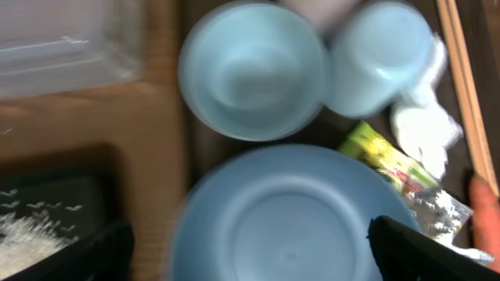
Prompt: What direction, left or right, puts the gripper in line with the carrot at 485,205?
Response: right

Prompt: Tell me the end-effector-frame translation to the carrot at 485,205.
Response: right by 8.0 inches, down by 2.9 inches, forward by 4.0 inches

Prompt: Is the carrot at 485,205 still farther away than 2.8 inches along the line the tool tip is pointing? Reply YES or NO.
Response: YES

